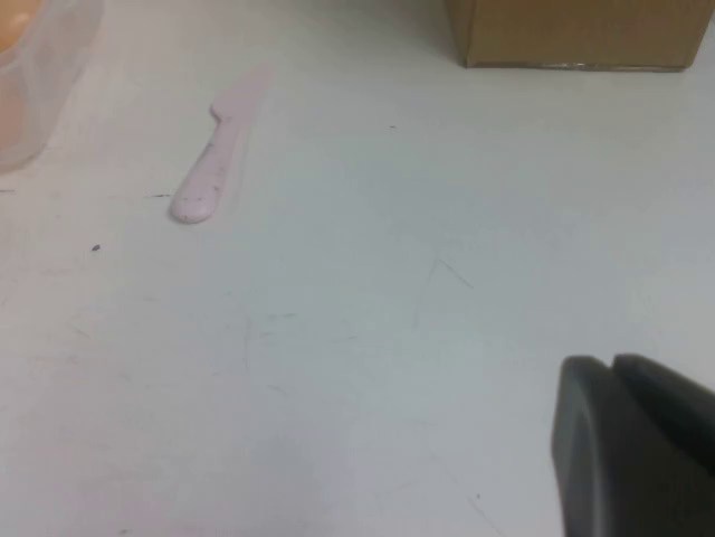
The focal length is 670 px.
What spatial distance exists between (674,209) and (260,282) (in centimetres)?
20.6

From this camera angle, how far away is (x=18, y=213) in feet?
1.086

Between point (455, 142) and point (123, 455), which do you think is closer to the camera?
point (123, 455)

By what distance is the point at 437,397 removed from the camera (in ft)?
0.836

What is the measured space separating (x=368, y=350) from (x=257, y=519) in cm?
8.0

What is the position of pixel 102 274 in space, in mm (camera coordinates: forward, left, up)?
(301, 109, 1)

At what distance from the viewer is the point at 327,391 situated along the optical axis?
25.7 cm

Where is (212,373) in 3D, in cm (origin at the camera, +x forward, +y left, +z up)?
(26.3, 5.3, -3.8)

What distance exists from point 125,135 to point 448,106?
0.188 metres

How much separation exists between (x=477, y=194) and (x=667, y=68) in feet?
0.604

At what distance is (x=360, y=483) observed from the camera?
0.752 ft

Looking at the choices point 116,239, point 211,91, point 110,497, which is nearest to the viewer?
point 110,497

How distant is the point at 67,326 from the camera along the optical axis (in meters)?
0.280

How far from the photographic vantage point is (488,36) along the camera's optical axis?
16.41 inches

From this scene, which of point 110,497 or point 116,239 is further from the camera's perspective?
point 116,239

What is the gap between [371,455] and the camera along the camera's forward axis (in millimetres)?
237

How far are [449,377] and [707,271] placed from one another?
0.135m

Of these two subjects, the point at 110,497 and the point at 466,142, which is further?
the point at 466,142

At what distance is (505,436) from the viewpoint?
243 millimetres

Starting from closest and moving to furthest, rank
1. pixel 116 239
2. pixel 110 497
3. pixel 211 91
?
pixel 110 497 < pixel 116 239 < pixel 211 91

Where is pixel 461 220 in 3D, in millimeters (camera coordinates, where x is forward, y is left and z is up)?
(329, -55, 27)

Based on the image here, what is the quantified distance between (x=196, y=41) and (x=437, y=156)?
0.662ft

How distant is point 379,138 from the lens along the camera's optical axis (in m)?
0.381
